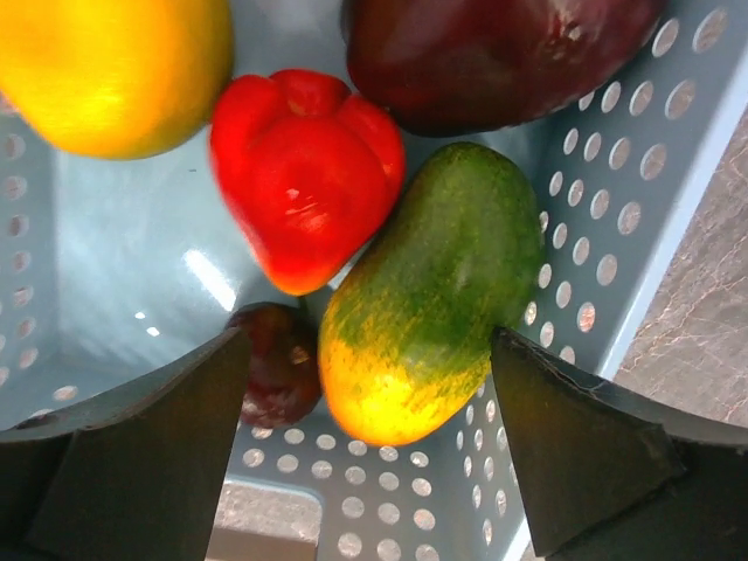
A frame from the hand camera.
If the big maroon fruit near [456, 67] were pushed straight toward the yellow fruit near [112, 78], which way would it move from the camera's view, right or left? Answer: left
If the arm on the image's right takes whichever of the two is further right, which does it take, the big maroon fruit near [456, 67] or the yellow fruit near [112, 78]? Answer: the big maroon fruit
